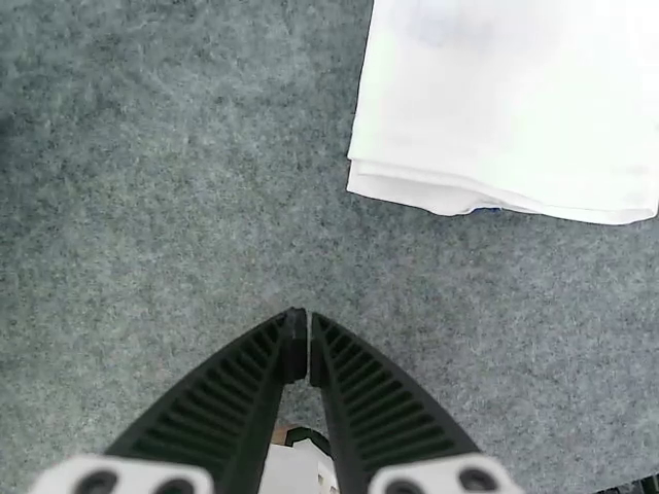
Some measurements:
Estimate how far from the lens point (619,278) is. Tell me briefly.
The estimated depth of point (619,278) from the camera is 25.9 cm.
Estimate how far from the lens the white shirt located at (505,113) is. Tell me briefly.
The estimated depth of the white shirt located at (505,113) from the camera is 20.5 cm.
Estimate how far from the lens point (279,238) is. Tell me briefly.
The estimated depth of point (279,238) from the camera is 24.9 cm.
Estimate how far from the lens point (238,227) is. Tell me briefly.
The estimated depth of point (238,227) from the camera is 24.7 cm.
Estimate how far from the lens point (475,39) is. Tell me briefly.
The estimated depth of point (475,39) from the camera is 20.5 cm.
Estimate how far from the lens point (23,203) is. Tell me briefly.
The estimated depth of point (23,203) from the camera is 24.2 cm.
